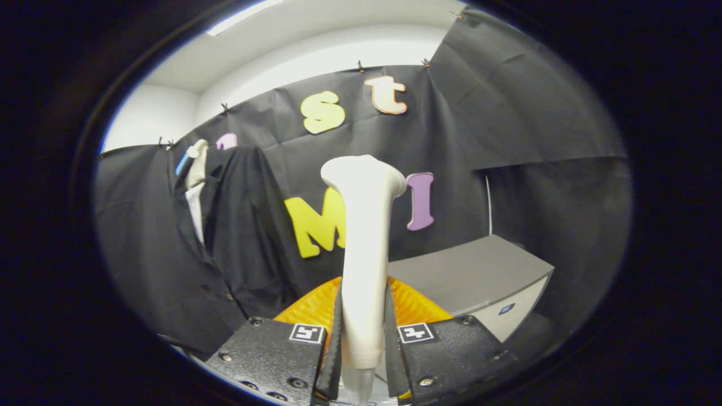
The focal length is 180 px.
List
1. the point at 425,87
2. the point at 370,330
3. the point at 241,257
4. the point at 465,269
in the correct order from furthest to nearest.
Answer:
the point at 425,87 > the point at 465,269 > the point at 241,257 > the point at 370,330

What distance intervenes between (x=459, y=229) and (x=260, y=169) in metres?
0.837

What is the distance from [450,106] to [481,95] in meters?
0.238

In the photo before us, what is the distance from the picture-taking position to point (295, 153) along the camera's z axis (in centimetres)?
73.3

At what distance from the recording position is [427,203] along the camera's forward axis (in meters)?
0.782

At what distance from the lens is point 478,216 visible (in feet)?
2.427

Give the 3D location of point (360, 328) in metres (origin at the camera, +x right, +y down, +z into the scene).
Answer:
(-0.004, 0.093, 0.093)

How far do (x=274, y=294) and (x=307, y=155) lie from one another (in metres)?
0.633

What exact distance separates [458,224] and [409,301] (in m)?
0.796

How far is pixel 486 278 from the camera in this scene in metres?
0.317

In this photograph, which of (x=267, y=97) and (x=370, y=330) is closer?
(x=370, y=330)

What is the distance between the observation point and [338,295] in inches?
4.21

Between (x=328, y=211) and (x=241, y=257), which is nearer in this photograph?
(x=241, y=257)

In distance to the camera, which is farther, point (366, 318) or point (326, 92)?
point (326, 92)

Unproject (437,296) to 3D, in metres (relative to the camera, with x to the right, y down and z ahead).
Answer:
(0.155, 0.227, 0.325)

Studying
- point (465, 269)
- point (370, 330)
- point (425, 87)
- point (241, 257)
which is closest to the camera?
point (370, 330)

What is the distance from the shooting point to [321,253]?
30.74 inches

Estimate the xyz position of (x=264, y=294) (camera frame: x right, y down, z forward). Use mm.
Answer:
(-234, 234, 320)

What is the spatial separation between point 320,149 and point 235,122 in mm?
594

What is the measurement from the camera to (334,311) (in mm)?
87

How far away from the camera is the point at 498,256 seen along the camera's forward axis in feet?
1.248

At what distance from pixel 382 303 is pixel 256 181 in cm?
38.1

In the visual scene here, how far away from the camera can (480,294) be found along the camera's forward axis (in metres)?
0.274
